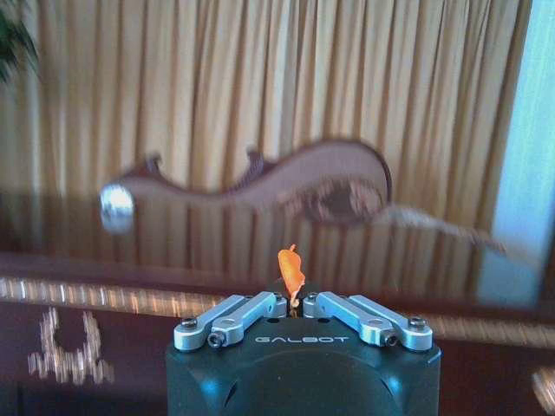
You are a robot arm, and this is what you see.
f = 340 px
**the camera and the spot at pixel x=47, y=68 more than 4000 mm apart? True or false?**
false

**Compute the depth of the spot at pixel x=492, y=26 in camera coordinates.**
roughly 235.9 cm

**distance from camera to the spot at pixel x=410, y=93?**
roughly 241.4 cm

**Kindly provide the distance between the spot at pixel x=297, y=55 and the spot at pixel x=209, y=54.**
roughly 62.0 cm

